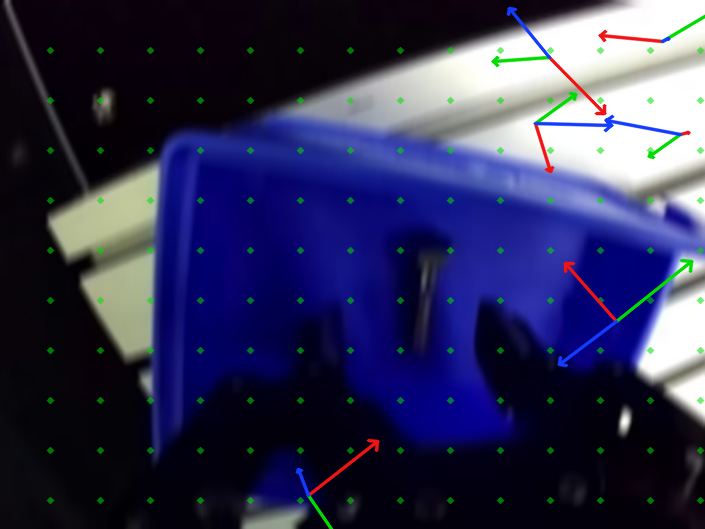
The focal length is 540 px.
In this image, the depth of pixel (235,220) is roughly 6.4 inches.
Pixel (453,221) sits 7.7 inches from the camera.
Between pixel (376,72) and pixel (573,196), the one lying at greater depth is pixel (376,72).
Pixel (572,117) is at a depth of 7.2 inches.
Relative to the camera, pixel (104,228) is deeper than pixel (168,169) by 3.3 inches.
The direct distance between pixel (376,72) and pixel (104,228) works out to 4.7 inches.
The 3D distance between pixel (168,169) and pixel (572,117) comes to 5.7 inches.
